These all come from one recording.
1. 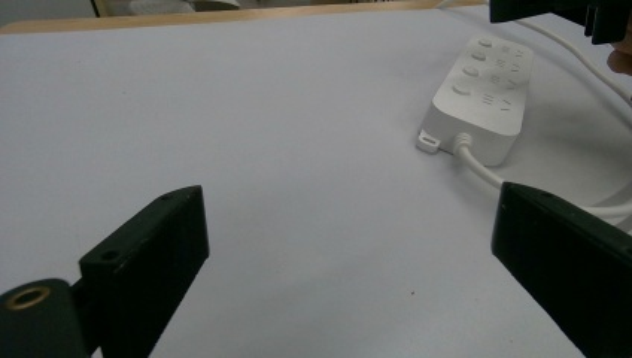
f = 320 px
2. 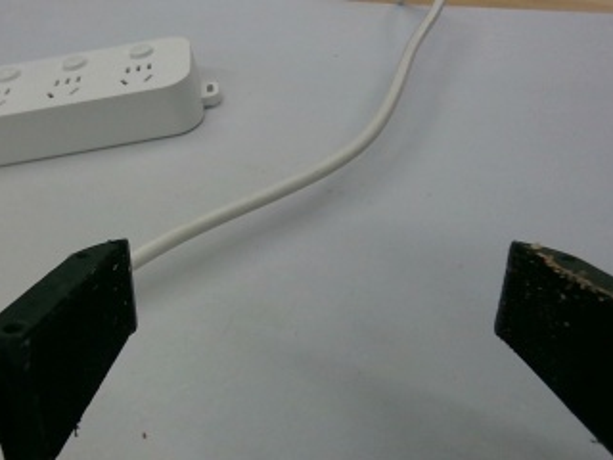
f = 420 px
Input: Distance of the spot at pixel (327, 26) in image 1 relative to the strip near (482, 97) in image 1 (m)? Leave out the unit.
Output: 0.242
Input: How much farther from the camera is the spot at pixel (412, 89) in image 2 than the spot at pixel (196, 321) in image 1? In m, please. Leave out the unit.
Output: 0.119
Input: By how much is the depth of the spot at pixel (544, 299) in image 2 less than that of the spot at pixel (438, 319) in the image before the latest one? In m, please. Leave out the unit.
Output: 0.078
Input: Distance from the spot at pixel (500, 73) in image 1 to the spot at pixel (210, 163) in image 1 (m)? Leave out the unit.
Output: 0.265
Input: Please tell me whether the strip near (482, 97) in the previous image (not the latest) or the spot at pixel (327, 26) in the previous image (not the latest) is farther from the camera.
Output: spot at pixel (327, 26) in the previous image (not the latest)
